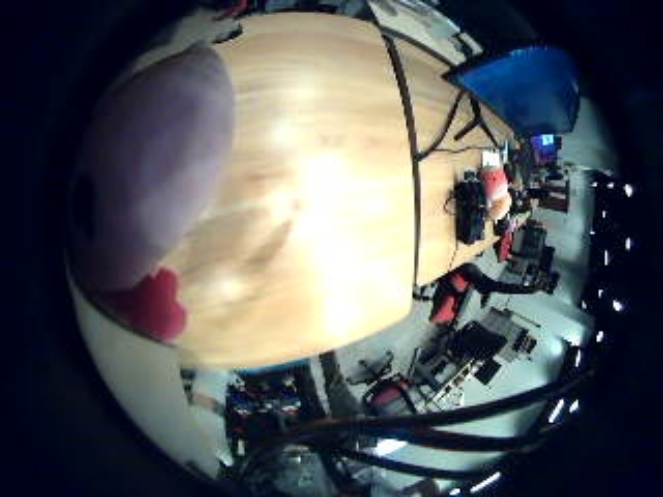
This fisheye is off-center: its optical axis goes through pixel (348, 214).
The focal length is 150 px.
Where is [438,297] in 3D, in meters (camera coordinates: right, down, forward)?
(0.653, 0.503, 0.938)

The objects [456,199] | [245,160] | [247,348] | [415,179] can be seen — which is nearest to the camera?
[245,160]

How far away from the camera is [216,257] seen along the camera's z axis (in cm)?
17.8

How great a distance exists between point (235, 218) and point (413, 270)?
1.136 ft

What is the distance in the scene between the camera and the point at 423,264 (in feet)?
1.286

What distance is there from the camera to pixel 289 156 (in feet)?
0.633

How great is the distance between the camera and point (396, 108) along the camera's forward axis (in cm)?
23.4

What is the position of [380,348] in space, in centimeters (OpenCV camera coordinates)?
(40.3, 147.2, 152.2)

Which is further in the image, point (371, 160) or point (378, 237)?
point (378, 237)

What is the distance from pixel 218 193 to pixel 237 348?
0.950 ft

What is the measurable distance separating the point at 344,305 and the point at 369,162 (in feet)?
0.840

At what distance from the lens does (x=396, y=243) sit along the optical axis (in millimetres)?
285

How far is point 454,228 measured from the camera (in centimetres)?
42.2

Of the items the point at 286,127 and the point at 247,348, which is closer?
the point at 286,127

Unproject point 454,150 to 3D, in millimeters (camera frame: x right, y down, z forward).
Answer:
(324, -229, 370)

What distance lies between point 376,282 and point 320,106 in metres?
0.317

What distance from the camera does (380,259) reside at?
278mm

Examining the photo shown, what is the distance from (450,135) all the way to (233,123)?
0.522 m

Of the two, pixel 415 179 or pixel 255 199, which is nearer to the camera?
pixel 255 199

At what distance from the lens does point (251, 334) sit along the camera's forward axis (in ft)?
0.697

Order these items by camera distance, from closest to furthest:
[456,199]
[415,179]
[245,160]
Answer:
[245,160] → [415,179] → [456,199]

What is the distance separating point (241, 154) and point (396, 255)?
12.21 inches

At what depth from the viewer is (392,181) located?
0.257 meters
